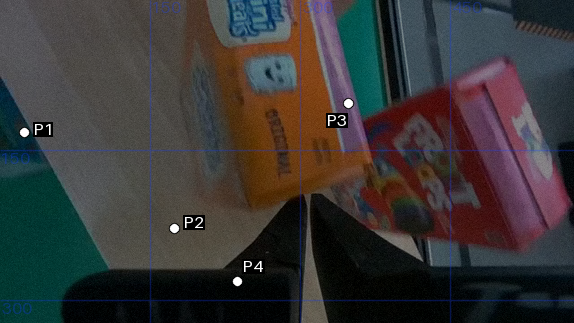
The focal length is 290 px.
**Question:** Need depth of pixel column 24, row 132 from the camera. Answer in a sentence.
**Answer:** Pixel column 24, row 132 has a depth from the camera of 23.3 centimetres.

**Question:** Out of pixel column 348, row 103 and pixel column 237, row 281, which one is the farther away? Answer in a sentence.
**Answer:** In this photo, of pixel column 348, row 103 and pixel column 237, row 281, the more distant one is pixel column 348, row 103.

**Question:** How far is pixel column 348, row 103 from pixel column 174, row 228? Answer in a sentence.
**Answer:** The Euclidean distance from pixel column 348, row 103 to pixel column 174, row 228 measures 13.9 centimetres.

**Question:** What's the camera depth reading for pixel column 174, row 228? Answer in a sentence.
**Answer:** Pixel column 174, row 228 lies at roughly 17.9 centimetres from the camera.

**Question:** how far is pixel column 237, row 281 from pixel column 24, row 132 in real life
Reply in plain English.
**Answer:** Straight-line distance, pixel column 24, row 132 to pixel column 237, row 281: 28.8 centimetres.

